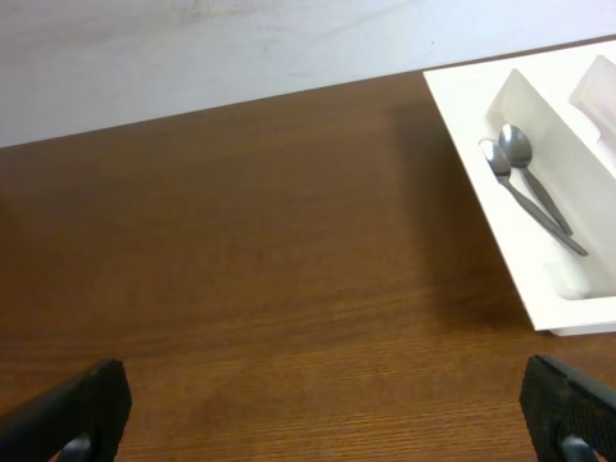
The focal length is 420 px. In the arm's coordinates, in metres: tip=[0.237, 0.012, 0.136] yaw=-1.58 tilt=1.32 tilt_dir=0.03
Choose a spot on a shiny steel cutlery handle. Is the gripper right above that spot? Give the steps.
Shiny steel cutlery handle: at (525, 203)
Going straight down, the gripper lands: below the picture
Offset right in the picture: about 0.139 m
Offset up in the picture: about 0.221 m
Picture right, in the arm's axes = (cos(yaw), sin(yaw)) = (cos(-1.58), sin(-1.58)) = (-0.009, -1.000)
Picture up, in the arm's axes = (-sin(yaw), cos(yaw)) = (1.000, -0.009)
Move = offset right * picture right + offset up * picture up = 0.139 * (-0.009, -1.000) + 0.221 * (1.000, -0.009) = (0.220, -0.141) m
New position = tip + move = (0.237, 0.012) + (0.220, -0.141) = (0.457, -0.129) m
Distance to move = sqrt(0.220^2 + (-0.141)^2) = 0.261 m
Lined up (within 0.02 m)? 0.261 >= 0.02, so no
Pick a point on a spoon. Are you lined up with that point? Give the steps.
Spoon: at (513, 141)
Going straight down, the gripper lands: below the picture
Offset right in the picture: about 0.149 m
Offset up in the picture: about 0.287 m
Picture right, in the arm's axes = (cos(yaw), sin(yaw)) = (cos(-1.58), sin(-1.58)) = (-0.009, -1.000)
Picture up, in the arm's axes = (-sin(yaw), cos(yaw)) = (1.000, -0.009)
Move = offset right * picture right + offset up * picture up = 0.149 * (-0.009, -1.000) + 0.287 * (1.000, -0.009) = (0.286, -0.152) m
New position = tip + move = (0.237, 0.012) + (0.286, -0.152) = (0.523, -0.140) m
Distance to move = sqrt(0.286^2 + (-0.152)^2) = 0.324 m
Lined up (within 0.02 m)? 0.324 >= 0.02, so no
